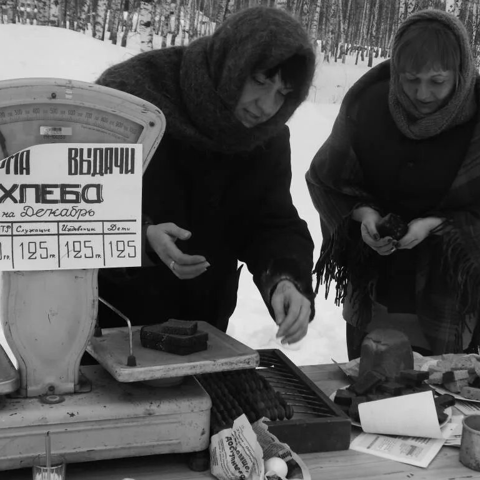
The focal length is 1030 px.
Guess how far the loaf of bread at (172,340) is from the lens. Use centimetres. Roughly 187 centimeters.
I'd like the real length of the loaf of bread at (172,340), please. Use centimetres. Roughly 12 centimeters.
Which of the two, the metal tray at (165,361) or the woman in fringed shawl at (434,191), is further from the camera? The woman in fringed shawl.
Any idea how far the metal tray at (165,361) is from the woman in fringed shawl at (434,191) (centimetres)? Roughly 116 centimeters.
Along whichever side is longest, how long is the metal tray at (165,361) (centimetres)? Roughly 31 centimeters.
